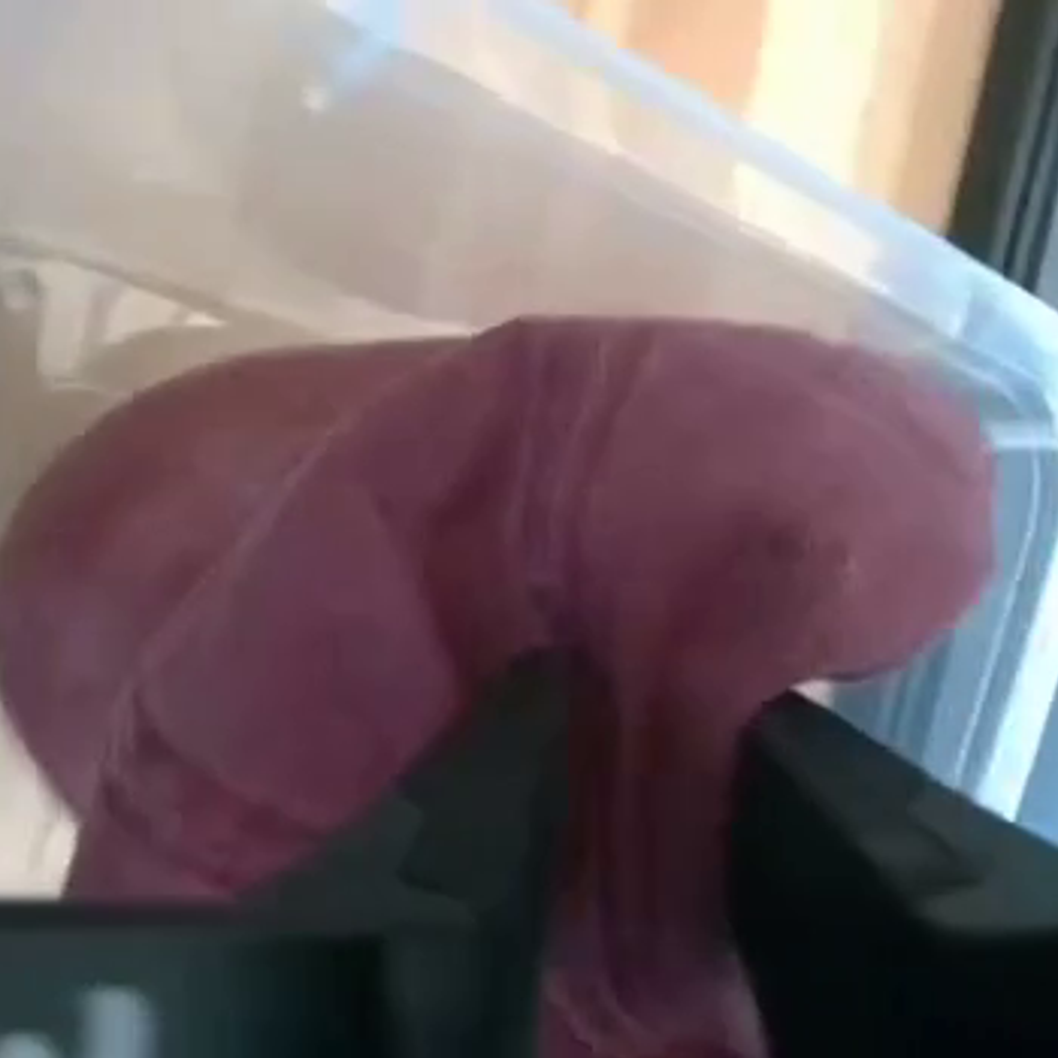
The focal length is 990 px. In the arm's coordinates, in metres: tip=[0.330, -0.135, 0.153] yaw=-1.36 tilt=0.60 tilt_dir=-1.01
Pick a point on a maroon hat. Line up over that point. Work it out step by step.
Maroon hat: at (457, 633)
Going straight down, the gripper lands at: (212, 525)
Gap right in the picture ≈ -0.017 m (as if seen from straight overhead; perspective puts the point's pixel right of the landing spot)
Gap up in the picture ≈ 0.009 m (as if seen from straight overhead; perspective puts the point's pixel below the landing spot)
Picture right, in the arm's axes = (cos(yaw), sin(yaw)) = (cos(-1.36), sin(-1.36)) = (0.209, -0.978)
Picture up, in the arm's axes = (-sin(yaw), cos(yaw)) = (0.978, 0.209)
Move = gap right · picture right + gap up · picture up = -0.017 · (0.209, -0.978) + 0.009 · (0.978, 0.209) = (0.005, 0.019) m
Goal = tip + move = (0.330, -0.135) + (0.005, 0.019) = (0.335, -0.116) m
Distance to move = √(0.005² + 0.019²) = 0.01965 m
Lined up before the move (within 0.02 m)? 0.01965 < 0.02, so yes
